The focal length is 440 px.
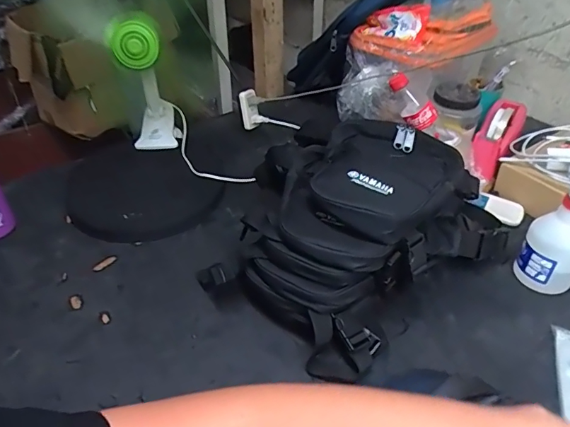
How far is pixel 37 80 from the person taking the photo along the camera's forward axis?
120.7 centimetres

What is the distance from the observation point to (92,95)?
48.98 inches

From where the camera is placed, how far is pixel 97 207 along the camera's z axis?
77.4 centimetres

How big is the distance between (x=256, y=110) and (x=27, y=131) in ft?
2.594

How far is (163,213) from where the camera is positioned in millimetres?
760

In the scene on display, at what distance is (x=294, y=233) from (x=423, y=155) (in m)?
0.258

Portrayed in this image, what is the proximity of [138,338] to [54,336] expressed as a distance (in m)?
0.114

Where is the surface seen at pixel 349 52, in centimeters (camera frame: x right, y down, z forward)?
(13.9, -34.5, 95.2)

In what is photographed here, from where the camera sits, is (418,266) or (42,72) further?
(42,72)

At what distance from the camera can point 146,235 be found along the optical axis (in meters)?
0.735

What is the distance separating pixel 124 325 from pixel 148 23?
0.487 m

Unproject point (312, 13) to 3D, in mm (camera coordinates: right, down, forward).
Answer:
(101, -724, 1603)

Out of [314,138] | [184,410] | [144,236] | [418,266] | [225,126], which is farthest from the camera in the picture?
[225,126]

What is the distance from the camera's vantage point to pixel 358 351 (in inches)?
21.00

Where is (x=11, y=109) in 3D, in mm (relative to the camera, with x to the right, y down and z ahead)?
(-1140, -435, 1851)

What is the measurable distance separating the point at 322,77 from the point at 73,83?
69.9 cm

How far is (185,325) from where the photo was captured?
1.953 feet

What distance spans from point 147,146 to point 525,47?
892 millimetres

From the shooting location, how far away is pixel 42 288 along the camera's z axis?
0.649 meters

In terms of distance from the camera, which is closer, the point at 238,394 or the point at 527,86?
the point at 238,394

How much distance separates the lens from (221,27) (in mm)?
1367

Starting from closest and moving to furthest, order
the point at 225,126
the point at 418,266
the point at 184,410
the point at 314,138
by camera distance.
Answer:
the point at 184,410, the point at 418,266, the point at 314,138, the point at 225,126

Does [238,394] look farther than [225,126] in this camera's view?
No
